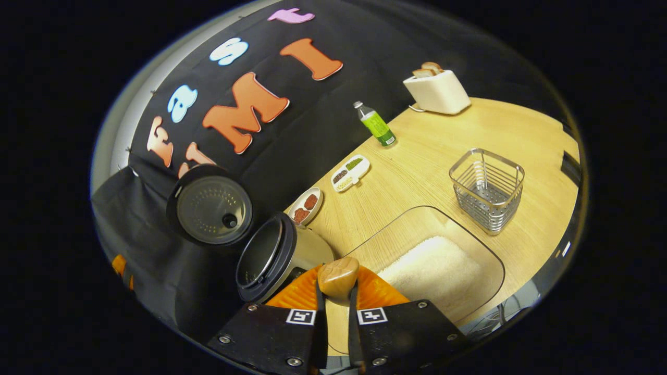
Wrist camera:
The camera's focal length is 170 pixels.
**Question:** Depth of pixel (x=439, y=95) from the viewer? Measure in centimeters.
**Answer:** 35.9 cm

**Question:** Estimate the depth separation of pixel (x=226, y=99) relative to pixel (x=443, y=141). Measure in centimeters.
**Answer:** 16.7 cm

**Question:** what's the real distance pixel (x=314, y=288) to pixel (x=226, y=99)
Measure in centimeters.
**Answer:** 88.5 cm

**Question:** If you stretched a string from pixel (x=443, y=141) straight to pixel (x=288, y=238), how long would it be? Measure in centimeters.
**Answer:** 48.0 cm

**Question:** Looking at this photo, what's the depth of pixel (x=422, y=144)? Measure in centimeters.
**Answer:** 44.8 cm

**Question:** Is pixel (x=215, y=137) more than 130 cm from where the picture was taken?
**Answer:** no

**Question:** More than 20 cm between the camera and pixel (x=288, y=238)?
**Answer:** yes

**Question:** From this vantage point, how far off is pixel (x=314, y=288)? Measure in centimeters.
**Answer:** 8.4 cm

